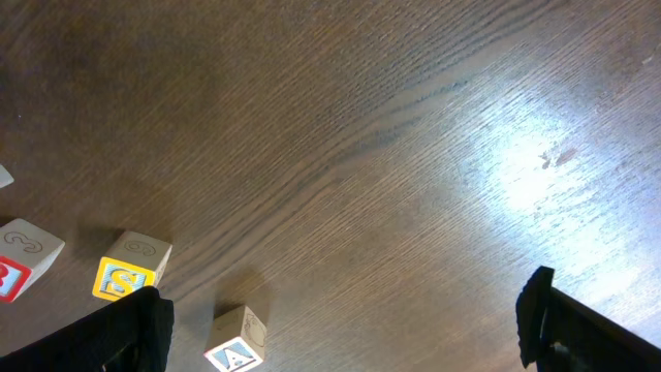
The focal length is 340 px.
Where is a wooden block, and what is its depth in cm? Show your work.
Position in the image: (234, 345)
Endpoints: (210, 336), (264, 341)
Span in pixels = √((264 − 210)² + (341 − 336)²) = 54 px
Real span ≈ 3.7 cm
Depth = focal length × real span / span in pixels = 340 × 3.7 / 54 = 23.3 cm
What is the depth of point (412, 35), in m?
0.188
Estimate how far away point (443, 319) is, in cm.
27.4
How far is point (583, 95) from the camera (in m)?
0.212
